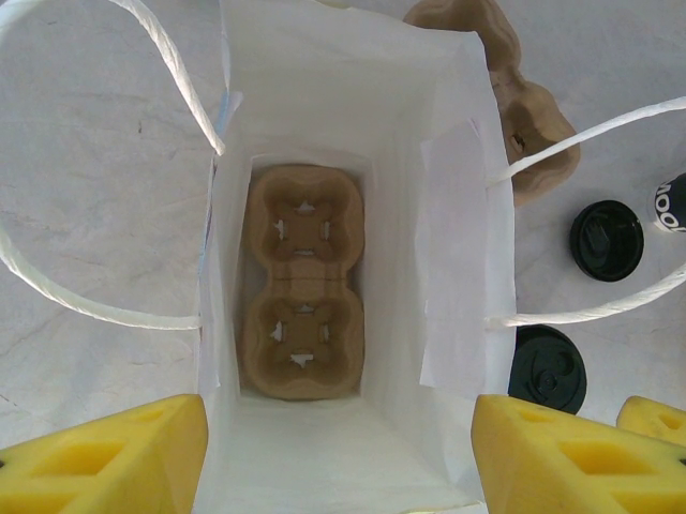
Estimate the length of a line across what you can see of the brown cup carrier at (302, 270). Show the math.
Actual span ≈ 21.6 cm
Opposite edges: (302, 164), (302, 399)
Span in the image = 399 - 164 = 235 px
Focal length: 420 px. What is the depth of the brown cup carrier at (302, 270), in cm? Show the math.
Distance from the camera = focal length * actual span / span in the image = 420 * 21.6 / 235 = 38.6 cm
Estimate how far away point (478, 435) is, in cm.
9.1
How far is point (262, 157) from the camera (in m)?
0.383
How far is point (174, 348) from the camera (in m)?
0.403
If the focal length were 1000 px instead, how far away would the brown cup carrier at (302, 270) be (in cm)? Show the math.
Distance from the camera = focal length * actual span / span in the image = 1000 * 21.6 / 235 = 91.9 cm
